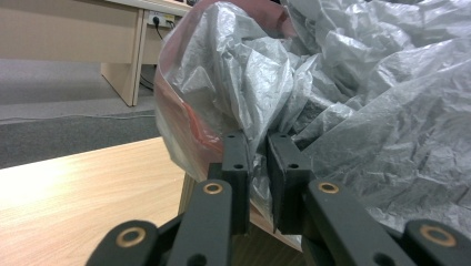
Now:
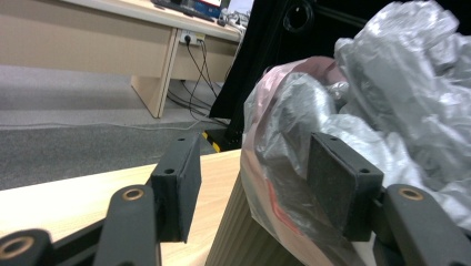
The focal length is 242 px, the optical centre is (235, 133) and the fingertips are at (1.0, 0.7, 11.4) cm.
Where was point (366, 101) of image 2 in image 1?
[306, 36]
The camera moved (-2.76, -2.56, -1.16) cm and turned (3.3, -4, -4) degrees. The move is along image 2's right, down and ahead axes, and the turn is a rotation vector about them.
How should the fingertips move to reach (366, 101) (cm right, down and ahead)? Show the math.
Match in image 1: (306, 36)
Lens distortion: small
Corrected for the turn = (306, 36) rotated by (-3.3, 4, 4) degrees = (329, 55)
Parallax in y = 55 - 101 = -46 px
Pixels from centre = 55 - 133 = -78 px
Depth = (focal length * move down - pixels from centre * move ahead) / parallax = (242 * (-2.56) - (-78) * (-1.16)) / (-46) = (-619.52 - 90.48) / (-46) = -710 / (-46) = 15.4 cm
Right of the camera = (x - centre x) * depth / focal length = (366 - 235) * 15.4 / 242 = 8.3 cm
Down from the camera = (y - centre y) * depth / focal length = (101 - 133) * 15.4 / 242 = -2.0 cm
Offset = (right, down, depth) - fingertips = (8.3, -2.0, 15.4) - (1.0, 0.7, 11.4) = (7.3, -2.7, 4.0) cm
If I closed now, would that point be between the fingertips? no
